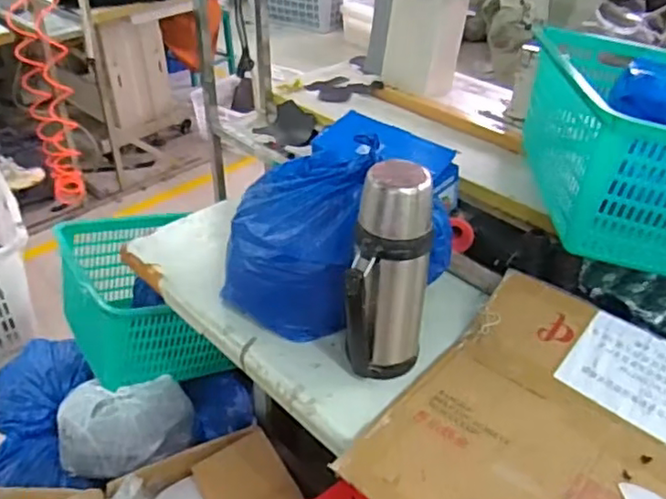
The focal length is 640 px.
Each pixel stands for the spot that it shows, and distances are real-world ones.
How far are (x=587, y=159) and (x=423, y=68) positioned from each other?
0.839m

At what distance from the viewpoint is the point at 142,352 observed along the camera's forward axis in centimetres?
140.5

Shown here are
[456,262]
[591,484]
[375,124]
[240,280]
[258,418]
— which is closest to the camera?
[591,484]

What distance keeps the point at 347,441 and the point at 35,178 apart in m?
2.125

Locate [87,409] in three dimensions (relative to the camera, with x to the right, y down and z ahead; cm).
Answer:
(-50.6, 32.9, 133.9)

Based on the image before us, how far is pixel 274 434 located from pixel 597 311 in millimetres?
818

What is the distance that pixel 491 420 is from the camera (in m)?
0.914

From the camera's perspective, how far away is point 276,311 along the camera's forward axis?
104.5 centimetres

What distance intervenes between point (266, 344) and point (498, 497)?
1.367 ft

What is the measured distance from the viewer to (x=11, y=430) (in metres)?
1.489

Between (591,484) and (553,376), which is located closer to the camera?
(591,484)

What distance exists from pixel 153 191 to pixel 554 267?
2.106 m

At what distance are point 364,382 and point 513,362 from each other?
9.28 inches

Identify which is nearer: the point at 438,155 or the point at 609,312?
the point at 609,312

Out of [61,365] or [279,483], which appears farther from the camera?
[61,365]

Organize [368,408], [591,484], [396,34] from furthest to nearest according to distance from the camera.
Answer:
[396,34], [368,408], [591,484]

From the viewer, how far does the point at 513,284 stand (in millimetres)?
1082

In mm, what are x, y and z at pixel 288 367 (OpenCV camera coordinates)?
(-69, 182, 996)

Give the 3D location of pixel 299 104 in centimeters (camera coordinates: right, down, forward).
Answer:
(-9.1, -39.0, 169.7)

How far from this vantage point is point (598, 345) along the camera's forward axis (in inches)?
39.32

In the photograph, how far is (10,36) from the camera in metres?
2.373

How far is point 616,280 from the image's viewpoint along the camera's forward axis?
1.099 m

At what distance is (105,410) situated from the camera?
1.333 metres
